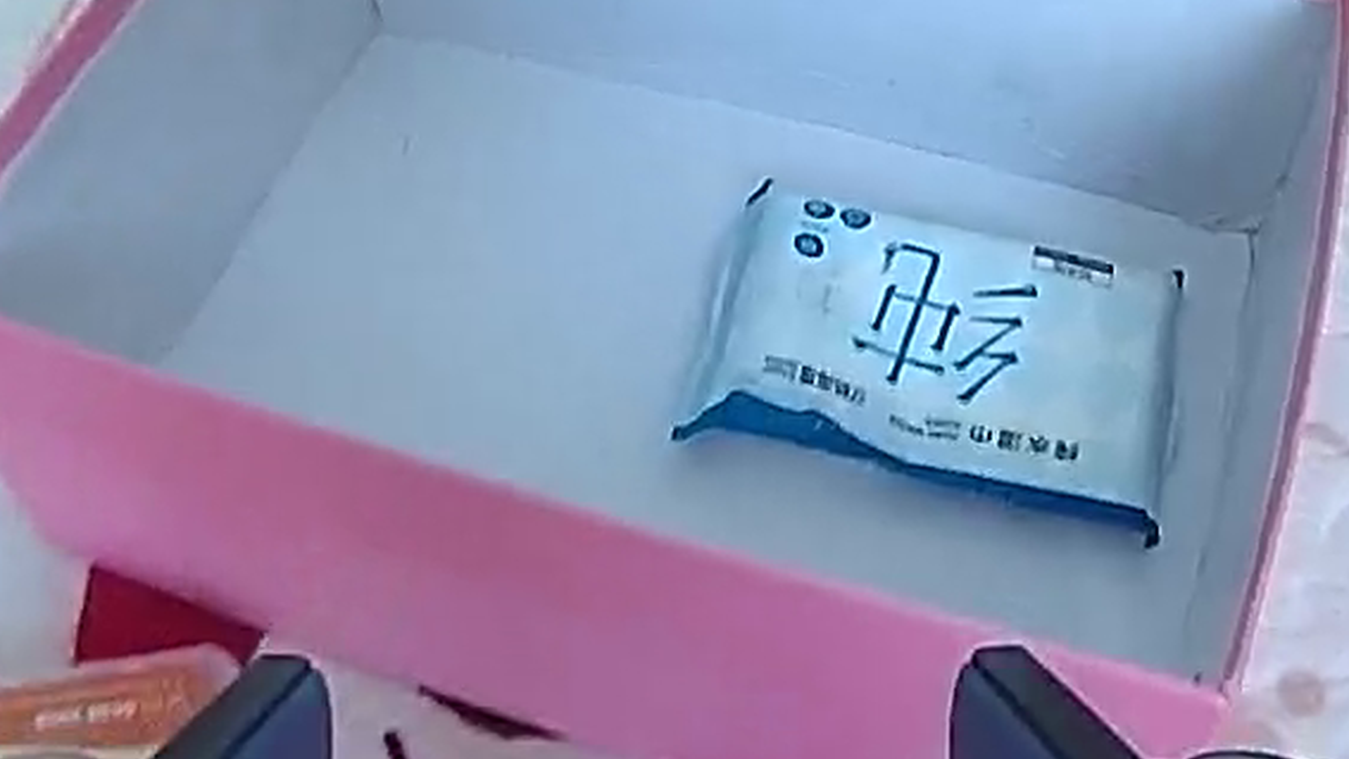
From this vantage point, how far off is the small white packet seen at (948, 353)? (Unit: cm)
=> 44.4 cm
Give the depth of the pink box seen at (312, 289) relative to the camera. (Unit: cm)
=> 49.0 cm
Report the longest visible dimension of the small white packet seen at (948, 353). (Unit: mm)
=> 119 mm
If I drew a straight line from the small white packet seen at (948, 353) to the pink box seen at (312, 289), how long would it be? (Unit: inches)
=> 6.9 in
